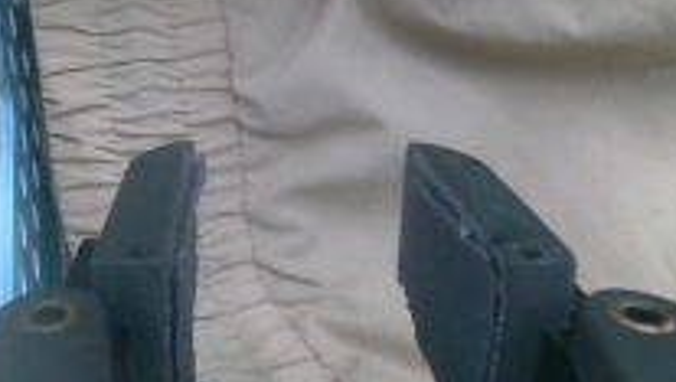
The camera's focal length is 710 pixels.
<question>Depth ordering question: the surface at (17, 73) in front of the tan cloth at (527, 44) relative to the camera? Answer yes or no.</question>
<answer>yes</answer>
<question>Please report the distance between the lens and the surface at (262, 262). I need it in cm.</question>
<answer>18.2 centimetres</answer>
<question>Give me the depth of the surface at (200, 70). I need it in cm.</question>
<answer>17.7 centimetres</answer>
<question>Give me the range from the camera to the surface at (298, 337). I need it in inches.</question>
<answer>6.8 inches</answer>
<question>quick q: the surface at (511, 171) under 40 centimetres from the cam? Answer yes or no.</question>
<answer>yes</answer>
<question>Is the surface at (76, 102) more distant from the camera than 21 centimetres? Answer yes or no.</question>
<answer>no</answer>
